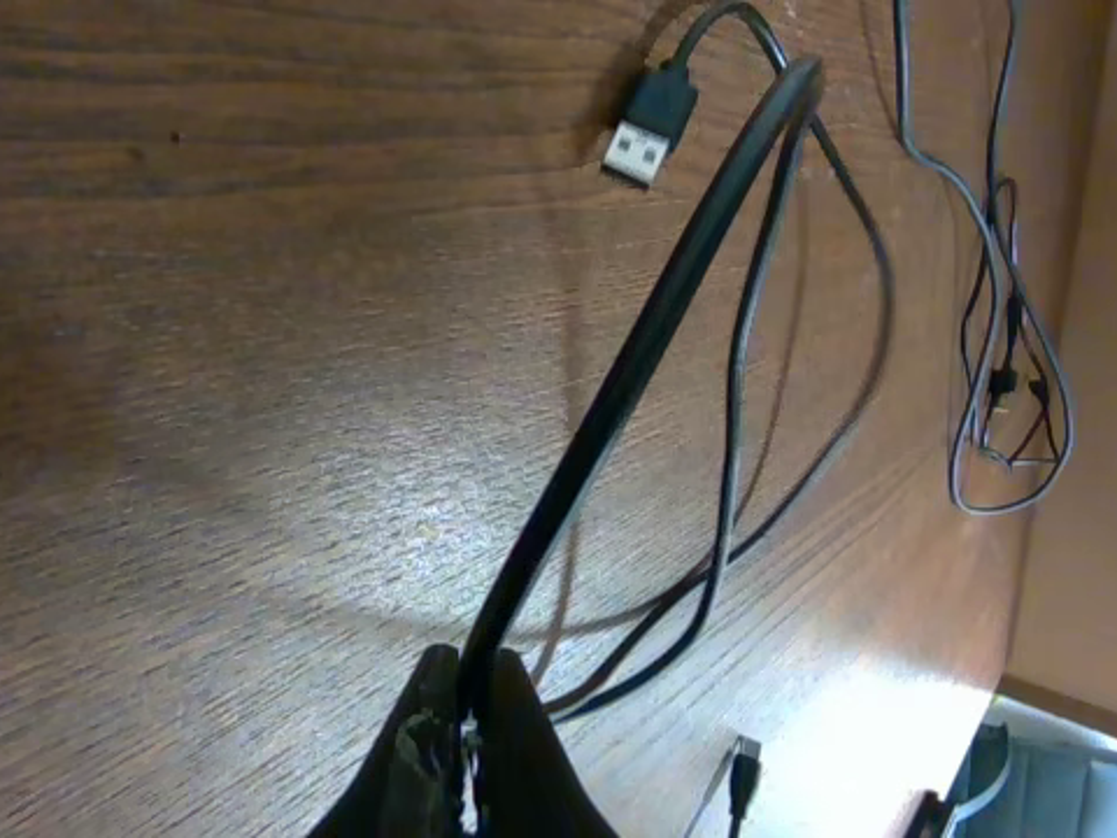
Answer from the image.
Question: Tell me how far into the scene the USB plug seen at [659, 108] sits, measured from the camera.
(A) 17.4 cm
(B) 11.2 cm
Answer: A

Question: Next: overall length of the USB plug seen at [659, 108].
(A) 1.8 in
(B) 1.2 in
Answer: B

